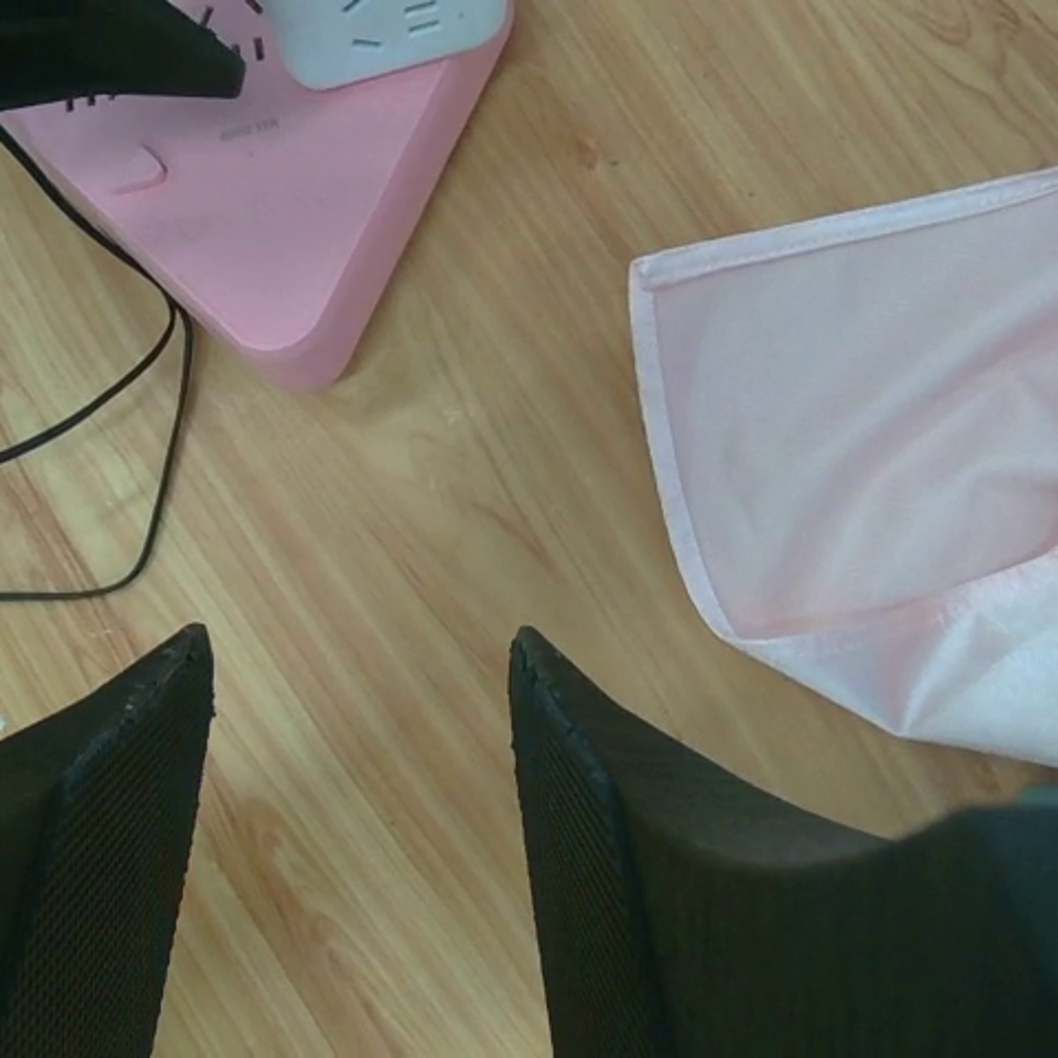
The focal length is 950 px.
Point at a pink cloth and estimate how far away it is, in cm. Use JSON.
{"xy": [992, 384], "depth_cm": 25.1}
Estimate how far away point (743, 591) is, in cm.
25.9
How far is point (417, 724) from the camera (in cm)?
27.5
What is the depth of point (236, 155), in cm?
24.5
